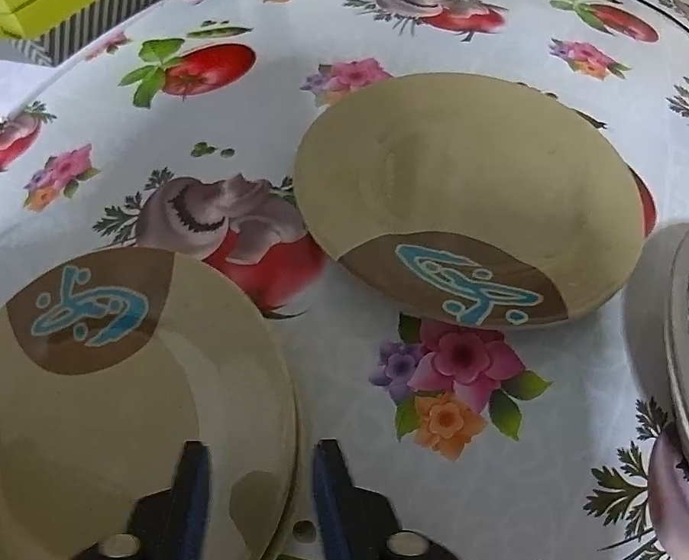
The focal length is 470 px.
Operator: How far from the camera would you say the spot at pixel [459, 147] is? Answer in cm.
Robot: 20.7
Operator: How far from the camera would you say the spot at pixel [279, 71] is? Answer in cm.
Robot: 27.2
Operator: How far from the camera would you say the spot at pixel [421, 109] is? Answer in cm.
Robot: 21.9
